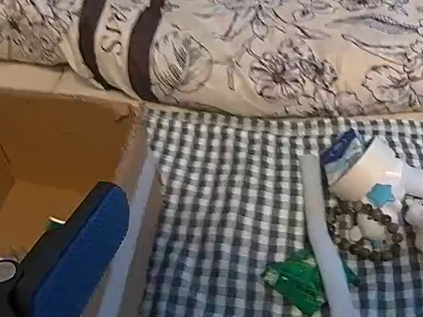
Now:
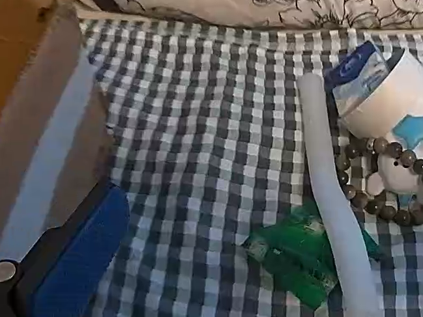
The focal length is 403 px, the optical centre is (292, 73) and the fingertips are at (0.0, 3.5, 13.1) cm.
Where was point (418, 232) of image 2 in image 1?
[386, 266]
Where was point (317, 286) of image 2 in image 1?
[312, 301]
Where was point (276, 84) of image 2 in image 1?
[283, 162]
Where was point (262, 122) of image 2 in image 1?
[273, 190]
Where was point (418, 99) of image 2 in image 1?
[386, 171]
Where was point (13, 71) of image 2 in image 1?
[102, 165]
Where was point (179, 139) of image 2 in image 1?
[213, 203]
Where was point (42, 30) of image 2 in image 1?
[124, 135]
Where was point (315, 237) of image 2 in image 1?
[310, 268]
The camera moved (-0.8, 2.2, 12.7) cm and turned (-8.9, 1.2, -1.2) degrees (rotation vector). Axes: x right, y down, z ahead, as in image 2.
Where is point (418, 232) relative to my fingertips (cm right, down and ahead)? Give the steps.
Match in image 1: (386, 266)
Lens distortion: large, but it mostly cancels out here
Without the rotation = (386, 266) rotated by (8.9, -1.2, 1.2) degrees = (369, 195)
Parallax in x = 369 - 418 = -49 px
Pixels from centre = 369 - 292 = 77 px
Depth = (focal length * move right - pixels from centre * move ahead) / parallax = (403 * (-0.8) - 77 * 12.7) / (-49) = (-322.4 - 977.9) / (-49) = -1300.3 / (-49) = 26.5 cm
Right of the camera ≈ 9.2 cm
Down from the camera ≈ 11.4 cm
Offset = (right, down, depth) - fingertips = (9.2, 11.4, 26.5) - (0.0, 3.5, 13.1) = (9.2, 7.9, 13.4) cm
Between the fingers? no
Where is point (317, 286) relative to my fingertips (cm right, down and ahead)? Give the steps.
Match in image 1: (312, 301)
Lens distortion: too large to triangulate
Estimated depth ≈ 22.5 cm
Right of the camera ≈ 1.6 cm
Down from the camera ≈ 13.2 cm
Offset = (right, down, depth) - fingertips = (1.6, 13.2, 22.5) - (0.0, 3.5, 13.1) = (1.6, 9.7, 9.4) cm
Between the fingers? no
